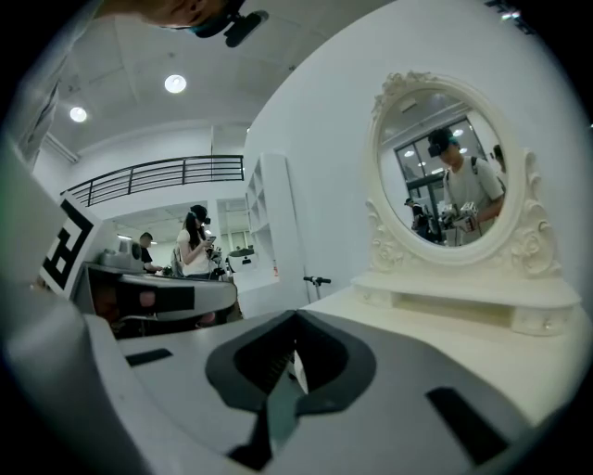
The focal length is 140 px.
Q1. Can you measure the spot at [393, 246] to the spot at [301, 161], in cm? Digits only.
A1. 87.6

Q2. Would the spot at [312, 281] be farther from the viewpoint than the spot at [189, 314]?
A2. Yep.

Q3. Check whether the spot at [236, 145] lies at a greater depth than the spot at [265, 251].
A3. Yep.

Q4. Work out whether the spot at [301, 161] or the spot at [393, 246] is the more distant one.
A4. spot at [301, 161]

